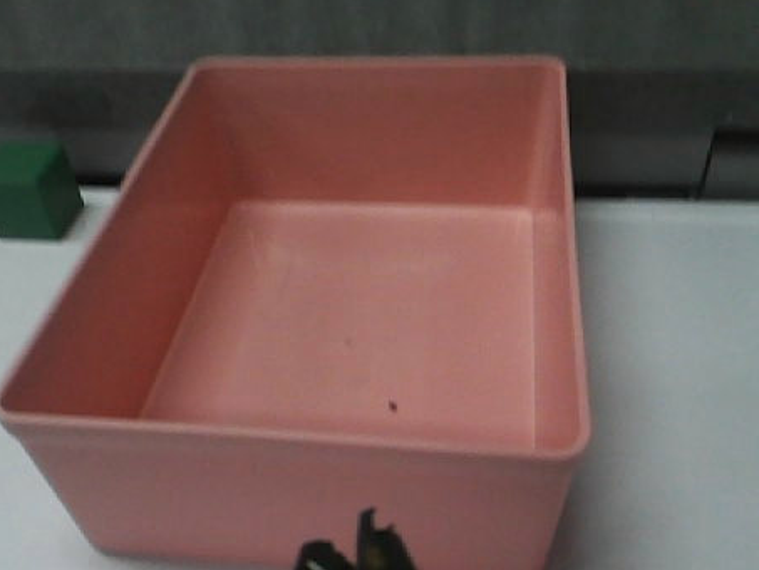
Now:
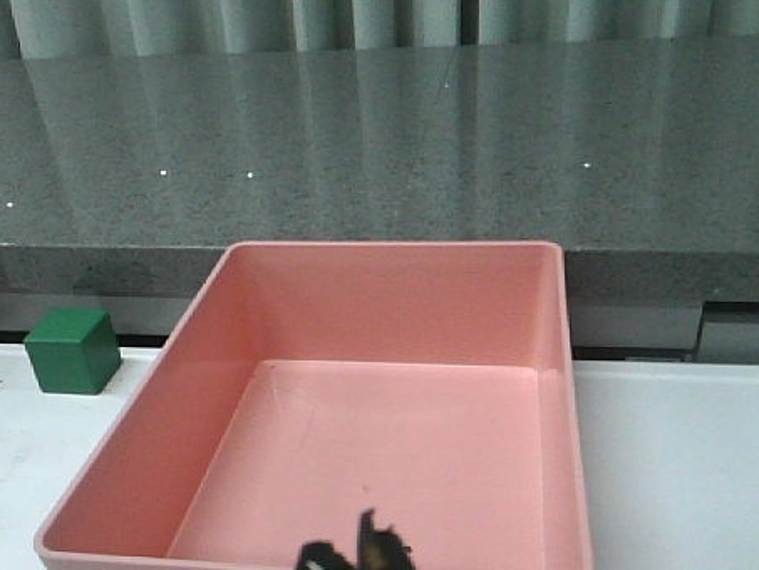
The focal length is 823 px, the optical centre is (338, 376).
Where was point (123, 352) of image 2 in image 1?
[83, 193]
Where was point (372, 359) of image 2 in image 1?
[355, 199]
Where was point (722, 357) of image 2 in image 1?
[730, 195]
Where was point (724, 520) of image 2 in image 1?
[723, 369]
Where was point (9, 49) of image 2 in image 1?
out of view
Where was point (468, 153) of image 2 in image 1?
out of view
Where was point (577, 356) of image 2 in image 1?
[577, 194]
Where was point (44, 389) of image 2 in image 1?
[0, 236]
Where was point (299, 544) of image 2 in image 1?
[278, 401]
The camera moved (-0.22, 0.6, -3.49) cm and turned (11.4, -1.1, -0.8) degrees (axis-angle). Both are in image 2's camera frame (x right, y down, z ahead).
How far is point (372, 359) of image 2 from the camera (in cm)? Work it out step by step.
Match in image 1: (355, 199)
Lens distortion: small
Corrected for the turn = (355, 199) rotated by (-11.4, 1.1, 0.8) degrees = (372, 366)
Disparity in y = 366 − 359 = 7 px, too small to triangulate
Depth ≈ 64.7 cm
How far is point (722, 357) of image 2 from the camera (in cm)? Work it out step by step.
Match in image 1: (730, 195)
Lens distortion: small
Corrected for the turn = (730, 195) rotated by (-11.4, 1.1, 0.8) degrees = (742, 366)
Disparity in x = 742 − 722 = 20 px
Pixels from centre = 742 − 338 = 404 px
Depth = (focal length × move right − pixels from centre × move ahead) ÷ disparity = (823 × (-0.22) − 404 × (-3.49)) ÷ 20 = (-181.06 − (-1409.96)) ÷ 20 = 1228.9 ÷ 20 = 61.4 cm
